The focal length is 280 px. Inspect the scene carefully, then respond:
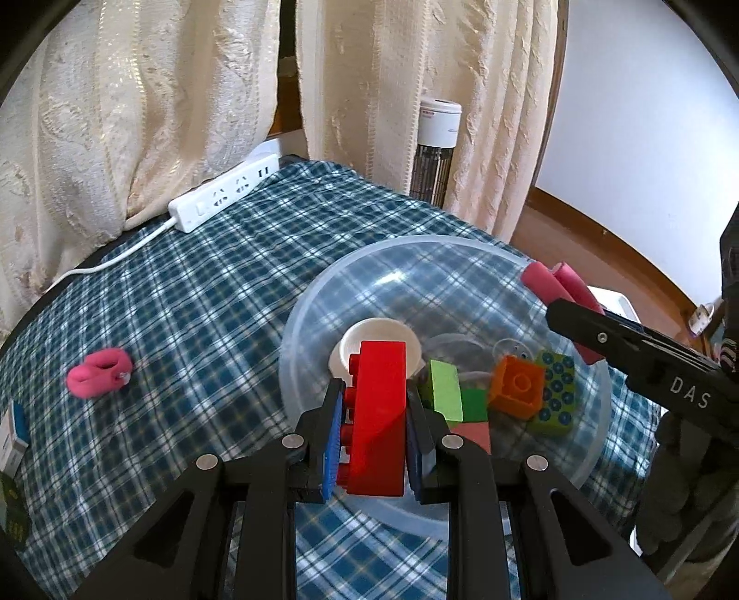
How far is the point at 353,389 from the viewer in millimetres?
109

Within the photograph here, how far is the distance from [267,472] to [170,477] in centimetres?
13.4

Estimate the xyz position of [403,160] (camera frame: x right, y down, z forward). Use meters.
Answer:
(0.062, -0.286, 0.478)

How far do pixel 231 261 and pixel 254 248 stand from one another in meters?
0.03

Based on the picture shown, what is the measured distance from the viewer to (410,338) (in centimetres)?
18.0

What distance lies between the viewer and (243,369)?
18.5 cm

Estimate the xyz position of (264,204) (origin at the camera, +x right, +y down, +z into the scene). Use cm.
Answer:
(-13.8, -14.1, 33.4)

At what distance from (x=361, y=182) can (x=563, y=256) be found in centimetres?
181.7

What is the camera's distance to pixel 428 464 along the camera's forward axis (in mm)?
72

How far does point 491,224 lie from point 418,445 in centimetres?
131.4

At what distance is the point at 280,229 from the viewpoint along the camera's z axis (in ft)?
0.99

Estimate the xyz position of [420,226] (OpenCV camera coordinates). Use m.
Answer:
(0.056, -0.097, 0.306)

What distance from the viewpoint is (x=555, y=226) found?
1.87 metres

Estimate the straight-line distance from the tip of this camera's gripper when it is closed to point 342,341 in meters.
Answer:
0.05

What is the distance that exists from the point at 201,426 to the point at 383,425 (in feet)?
0.44

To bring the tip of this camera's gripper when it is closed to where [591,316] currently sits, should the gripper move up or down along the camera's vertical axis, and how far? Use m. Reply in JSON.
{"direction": "up", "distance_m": 0.033}

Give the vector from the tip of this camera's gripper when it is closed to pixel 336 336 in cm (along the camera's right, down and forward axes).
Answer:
(-2.4, -1.7, 7.7)

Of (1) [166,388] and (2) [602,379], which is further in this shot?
(1) [166,388]

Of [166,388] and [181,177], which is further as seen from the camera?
[181,177]

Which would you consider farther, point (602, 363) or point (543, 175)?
point (543, 175)

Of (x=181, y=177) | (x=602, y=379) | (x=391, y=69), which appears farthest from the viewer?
(x=391, y=69)

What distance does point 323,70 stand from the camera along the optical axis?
371mm

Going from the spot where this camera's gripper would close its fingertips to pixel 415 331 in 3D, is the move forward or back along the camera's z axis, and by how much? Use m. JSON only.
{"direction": "forward", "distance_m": 0.082}

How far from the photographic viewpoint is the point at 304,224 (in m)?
0.31

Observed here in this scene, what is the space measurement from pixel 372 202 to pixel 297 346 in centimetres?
24.3

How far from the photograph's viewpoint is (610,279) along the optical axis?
1504 mm

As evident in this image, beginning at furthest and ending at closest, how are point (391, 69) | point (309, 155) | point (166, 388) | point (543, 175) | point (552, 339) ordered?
point (543, 175), point (309, 155), point (391, 69), point (552, 339), point (166, 388)
